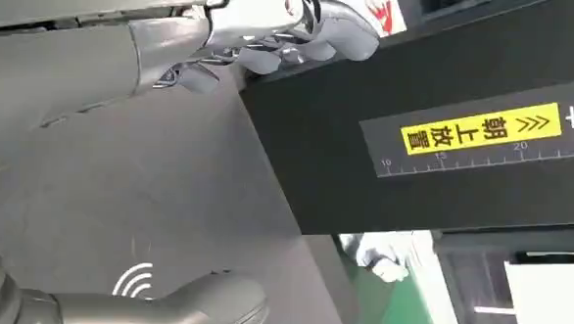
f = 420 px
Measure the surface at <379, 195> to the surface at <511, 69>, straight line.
approximately 12.9 cm
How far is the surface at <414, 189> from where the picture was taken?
approximately 31.5 cm
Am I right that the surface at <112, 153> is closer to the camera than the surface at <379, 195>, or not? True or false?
true
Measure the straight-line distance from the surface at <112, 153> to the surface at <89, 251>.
approximately 5.6 cm
